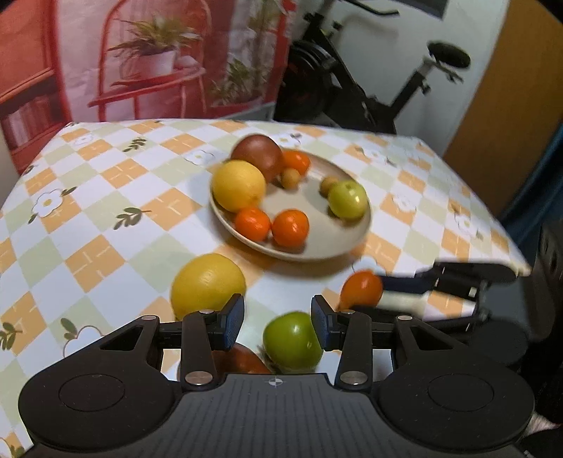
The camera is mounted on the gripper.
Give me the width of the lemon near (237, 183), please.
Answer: My estimate is 5.6 cm.
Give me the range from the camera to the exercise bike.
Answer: Approximately 122.9 cm.
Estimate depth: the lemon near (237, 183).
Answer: 26.0 cm, roughly.
